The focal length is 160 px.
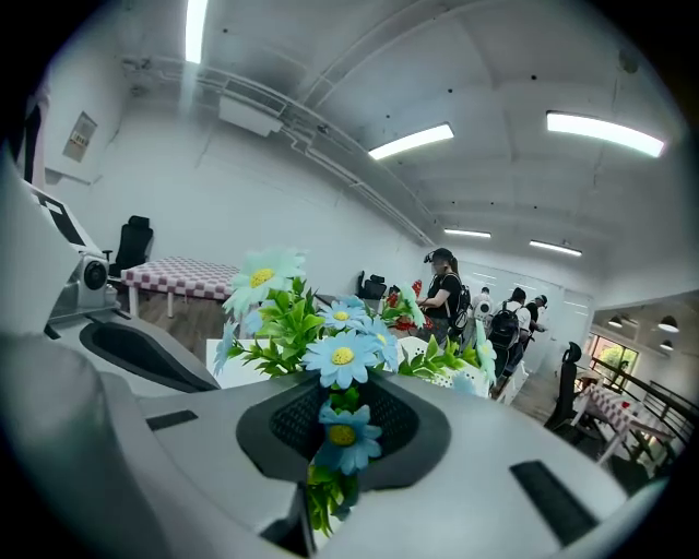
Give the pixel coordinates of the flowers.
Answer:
(342, 357)

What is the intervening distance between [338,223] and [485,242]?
447.1 centimetres

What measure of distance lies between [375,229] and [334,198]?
134.6 centimetres

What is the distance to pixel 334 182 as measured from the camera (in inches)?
124.27

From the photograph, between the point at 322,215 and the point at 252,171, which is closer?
the point at 252,171

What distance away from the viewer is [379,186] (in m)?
3.602

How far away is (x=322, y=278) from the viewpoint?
11.683 feet

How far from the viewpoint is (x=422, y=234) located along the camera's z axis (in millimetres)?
4495

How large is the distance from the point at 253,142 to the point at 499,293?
21.890ft

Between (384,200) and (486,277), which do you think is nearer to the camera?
(384,200)

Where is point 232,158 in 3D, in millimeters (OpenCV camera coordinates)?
(-1951, -2053, 1976)

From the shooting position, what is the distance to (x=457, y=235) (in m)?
4.835

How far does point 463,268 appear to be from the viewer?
4.594m

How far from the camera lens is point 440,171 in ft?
9.674

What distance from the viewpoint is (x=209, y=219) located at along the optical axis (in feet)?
6.745

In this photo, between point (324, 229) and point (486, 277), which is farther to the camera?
point (486, 277)

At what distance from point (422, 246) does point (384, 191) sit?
2.615m

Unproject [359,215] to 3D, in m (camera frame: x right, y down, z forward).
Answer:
(0.224, -1.597, 3.721)
